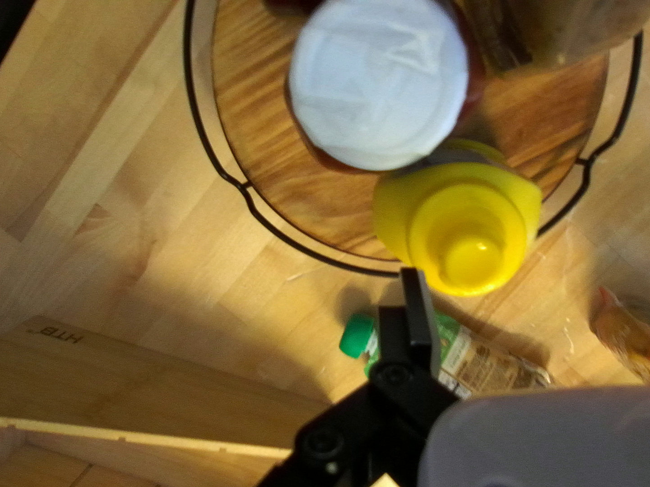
closest to cam between the point at column 22, row 397 and the white-lidded jar at pixel column 380, row 83?
Answer:
the white-lidded jar at pixel column 380, row 83
Less than 0.3m from the camera: is that where the point at column 590, row 45 is? Reply YES or NO.
Answer:
YES
Can you measure the point at column 75, row 387 to the white-lidded jar at pixel column 380, row 83?
Answer:
about 0.305m
Looking at this photo, would you say the point at column 218, row 437 is nearer to the camera than the point at column 414, row 337? Reply YES or NO.
Answer:
NO
Checking: how far is the point at column 75, row 387 from my camera right now?
Answer:
about 0.333m
Is it the point at column 300, row 340 or the point at column 543, row 253 that's closer to the camera?
Answer:
the point at column 543, row 253
